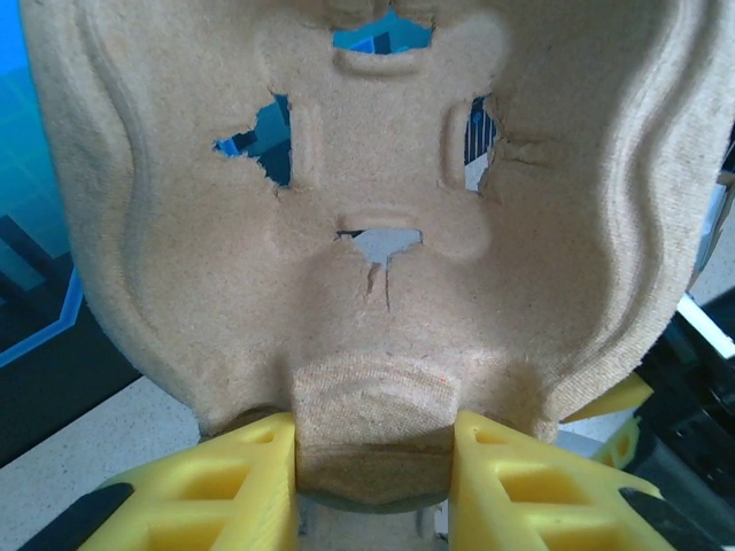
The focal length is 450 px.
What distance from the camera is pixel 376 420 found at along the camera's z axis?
8.3cm

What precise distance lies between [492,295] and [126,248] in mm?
73

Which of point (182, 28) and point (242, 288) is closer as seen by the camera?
point (182, 28)

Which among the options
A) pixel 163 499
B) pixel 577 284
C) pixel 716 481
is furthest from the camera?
pixel 716 481

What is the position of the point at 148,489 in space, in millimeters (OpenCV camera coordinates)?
(-31, 31, 64)

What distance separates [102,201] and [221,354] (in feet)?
0.12

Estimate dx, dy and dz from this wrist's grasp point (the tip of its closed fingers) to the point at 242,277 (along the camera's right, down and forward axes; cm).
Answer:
(-2.8, -3.4, 0.3)

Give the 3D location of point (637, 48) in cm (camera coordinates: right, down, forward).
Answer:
(4.1, -3.4, 6.6)

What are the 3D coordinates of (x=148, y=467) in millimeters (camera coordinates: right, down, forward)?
(-34, 30, 69)

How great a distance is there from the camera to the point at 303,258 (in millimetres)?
109

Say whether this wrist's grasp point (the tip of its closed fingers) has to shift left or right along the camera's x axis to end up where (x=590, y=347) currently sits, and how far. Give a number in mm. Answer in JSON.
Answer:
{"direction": "right", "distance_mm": 39}

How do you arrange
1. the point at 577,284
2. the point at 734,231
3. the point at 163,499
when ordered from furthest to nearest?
the point at 734,231
the point at 577,284
the point at 163,499

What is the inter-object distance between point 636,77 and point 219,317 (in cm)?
8.3

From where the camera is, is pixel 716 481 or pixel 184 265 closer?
pixel 184 265

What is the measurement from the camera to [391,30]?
1.891ft

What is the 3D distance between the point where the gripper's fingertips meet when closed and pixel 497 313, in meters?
0.04

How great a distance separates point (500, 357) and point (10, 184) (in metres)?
0.50

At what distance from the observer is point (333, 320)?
94 millimetres

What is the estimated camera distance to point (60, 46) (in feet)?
0.20

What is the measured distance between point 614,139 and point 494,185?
0.04 metres

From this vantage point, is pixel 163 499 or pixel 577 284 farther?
pixel 577 284

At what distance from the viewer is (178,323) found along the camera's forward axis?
8.5 cm

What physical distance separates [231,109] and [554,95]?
6.2cm

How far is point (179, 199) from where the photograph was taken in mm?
80

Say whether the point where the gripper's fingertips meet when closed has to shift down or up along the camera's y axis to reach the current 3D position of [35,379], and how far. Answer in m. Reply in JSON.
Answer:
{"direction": "down", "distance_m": 0.095}

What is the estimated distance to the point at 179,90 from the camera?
7.6 cm

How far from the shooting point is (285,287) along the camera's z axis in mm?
102
